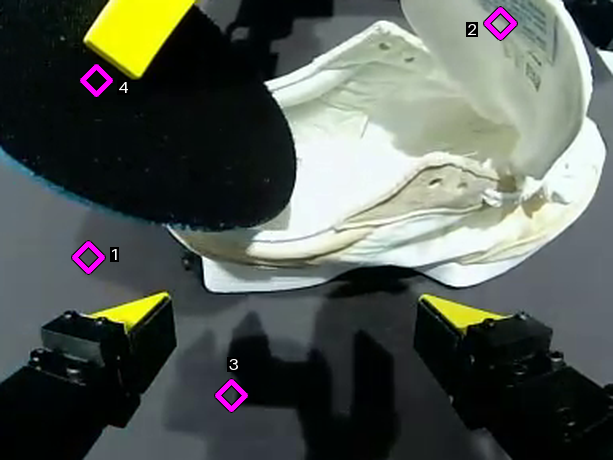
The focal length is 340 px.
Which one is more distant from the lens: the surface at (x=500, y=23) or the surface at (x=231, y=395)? The surface at (x=231, y=395)
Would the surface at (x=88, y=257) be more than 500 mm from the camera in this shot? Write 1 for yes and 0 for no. 0
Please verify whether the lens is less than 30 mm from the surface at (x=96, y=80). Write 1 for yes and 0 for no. 0
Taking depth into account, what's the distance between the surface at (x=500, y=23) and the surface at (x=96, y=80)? 119 mm
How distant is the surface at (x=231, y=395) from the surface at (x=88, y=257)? 147 mm
